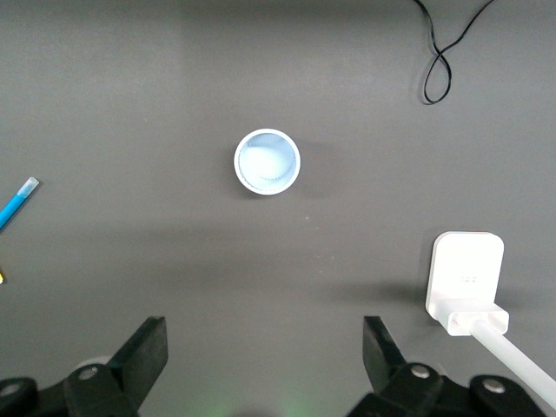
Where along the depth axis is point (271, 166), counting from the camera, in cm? The camera is 55.1 centimetres from point (271, 166).
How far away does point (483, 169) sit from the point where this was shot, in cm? It's about 56.5 centimetres away.
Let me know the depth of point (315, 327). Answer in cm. Its depth is about 63.4 centimetres.
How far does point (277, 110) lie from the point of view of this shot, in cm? About 53.9 centimetres.
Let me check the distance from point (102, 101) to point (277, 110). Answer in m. Roughly 0.279 metres in a straight line.
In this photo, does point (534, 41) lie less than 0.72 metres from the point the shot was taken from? yep
